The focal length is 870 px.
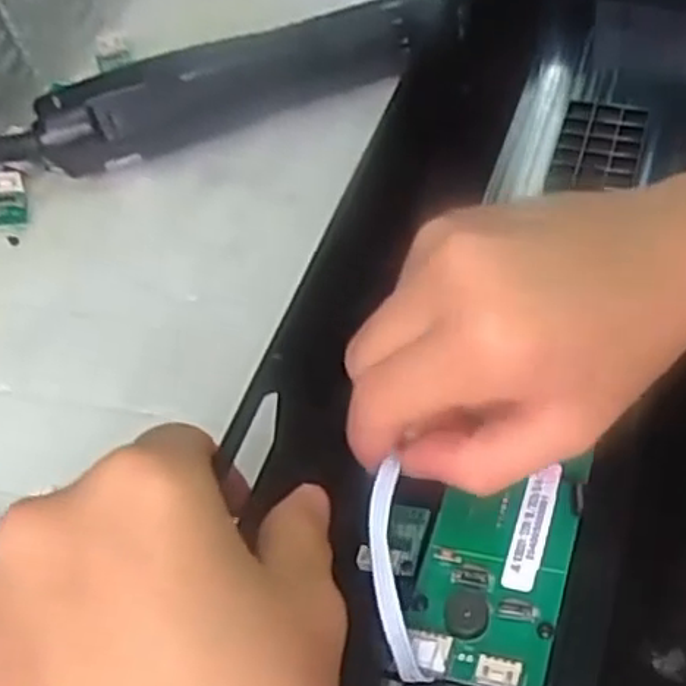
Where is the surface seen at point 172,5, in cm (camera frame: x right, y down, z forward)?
(-9.2, -18.9, 55.7)

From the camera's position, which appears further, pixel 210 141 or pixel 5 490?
pixel 210 141

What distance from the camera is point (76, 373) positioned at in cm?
37.2

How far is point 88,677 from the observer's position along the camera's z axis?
0.164 m

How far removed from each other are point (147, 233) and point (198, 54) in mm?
88

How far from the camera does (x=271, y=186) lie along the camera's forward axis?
43.2 centimetres

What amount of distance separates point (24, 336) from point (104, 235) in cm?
6.3

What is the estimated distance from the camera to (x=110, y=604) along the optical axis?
6.72 inches

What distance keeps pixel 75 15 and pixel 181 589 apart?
1.432ft

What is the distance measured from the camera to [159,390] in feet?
1.175

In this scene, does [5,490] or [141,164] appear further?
[141,164]

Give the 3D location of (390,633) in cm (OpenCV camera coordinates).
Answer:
(1.4, 8.4, 24.2)

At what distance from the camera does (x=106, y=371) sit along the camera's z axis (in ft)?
1.216

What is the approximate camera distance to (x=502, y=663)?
0.244 metres

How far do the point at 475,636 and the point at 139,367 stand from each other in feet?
0.600

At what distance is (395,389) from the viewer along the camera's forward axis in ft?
0.804

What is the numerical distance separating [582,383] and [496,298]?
0.127 feet

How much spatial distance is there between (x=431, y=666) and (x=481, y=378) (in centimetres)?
8.8

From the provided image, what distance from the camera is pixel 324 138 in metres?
0.440

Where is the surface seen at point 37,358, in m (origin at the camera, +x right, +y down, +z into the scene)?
(-0.121, 0.009, 0.382)
